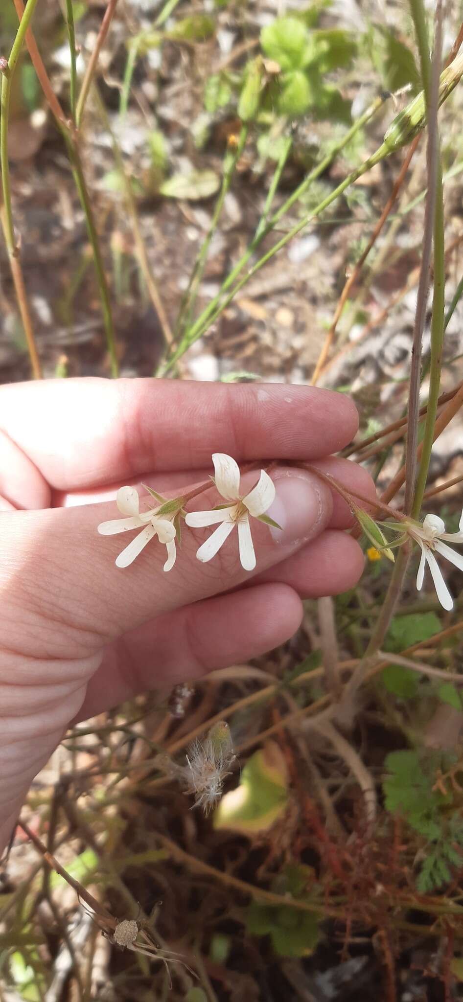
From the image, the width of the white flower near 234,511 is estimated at 2.1cm.
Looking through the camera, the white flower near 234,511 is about 19.6cm away.
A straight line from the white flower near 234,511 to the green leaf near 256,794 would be 11.1cm long.
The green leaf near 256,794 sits 26.6cm from the camera.
